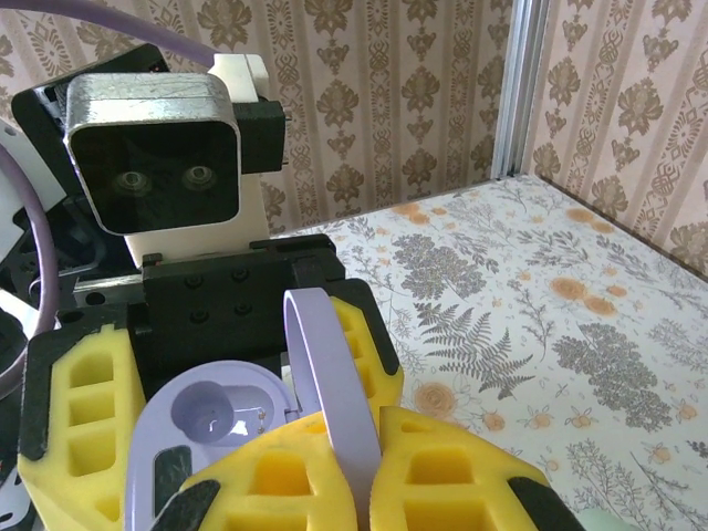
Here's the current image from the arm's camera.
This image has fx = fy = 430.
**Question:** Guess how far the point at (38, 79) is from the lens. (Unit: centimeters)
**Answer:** 52.5

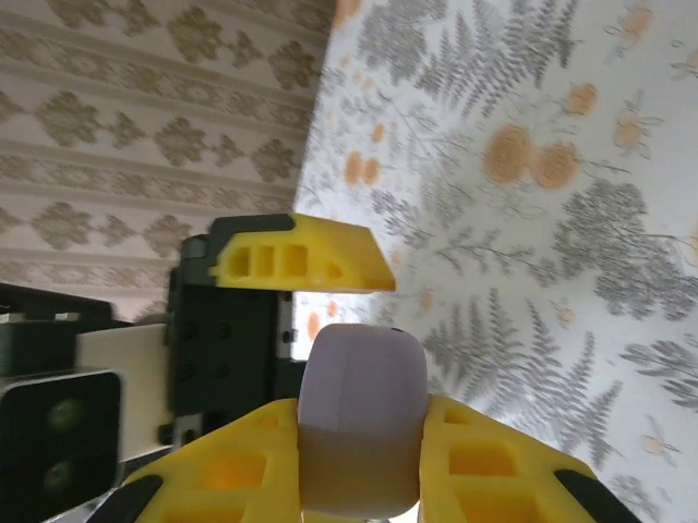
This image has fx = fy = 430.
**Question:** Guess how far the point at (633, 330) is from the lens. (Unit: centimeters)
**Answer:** 21.4

